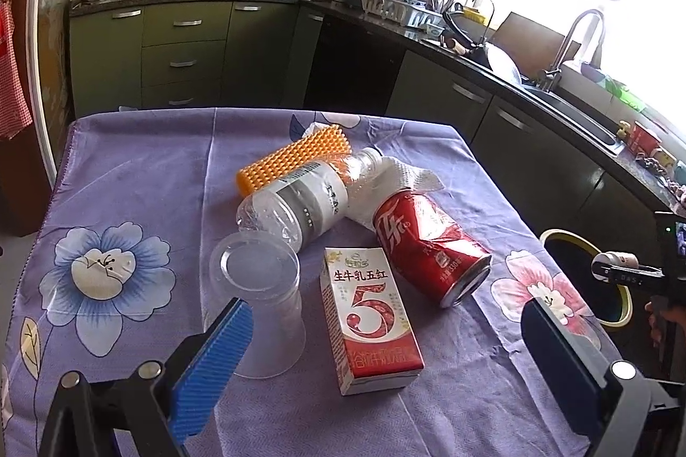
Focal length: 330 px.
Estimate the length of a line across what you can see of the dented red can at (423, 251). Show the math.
Real size ~ 7.3 cm
Opposite edges: (402, 276), (452, 220)
Apparent size = sqrt((452 - 402)**2 + (276 - 220)**2) = 75 px
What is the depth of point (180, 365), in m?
0.068
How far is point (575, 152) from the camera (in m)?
0.795
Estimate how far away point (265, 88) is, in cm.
177.7
